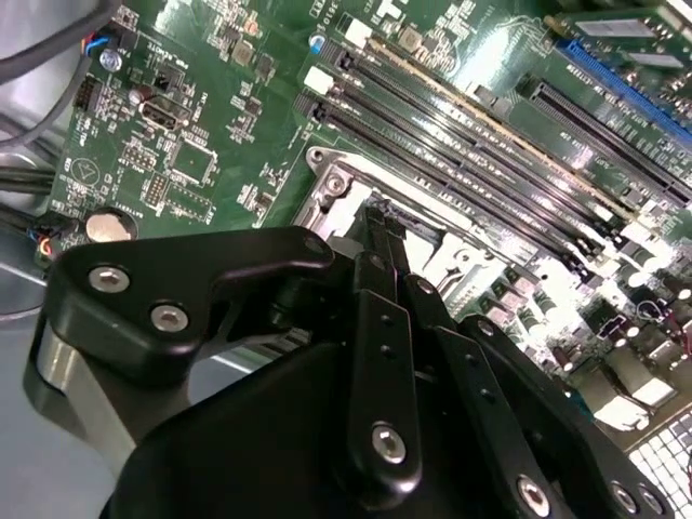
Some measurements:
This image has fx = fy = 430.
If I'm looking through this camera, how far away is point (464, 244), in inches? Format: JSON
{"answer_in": 7.8}
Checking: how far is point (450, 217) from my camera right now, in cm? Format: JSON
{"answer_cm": 19.5}
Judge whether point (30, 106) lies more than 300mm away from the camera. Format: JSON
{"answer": false}
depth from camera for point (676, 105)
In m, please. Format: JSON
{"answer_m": 0.143}
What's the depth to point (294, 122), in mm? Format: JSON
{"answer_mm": 177}
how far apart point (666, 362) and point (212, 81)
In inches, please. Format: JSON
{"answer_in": 10.0}
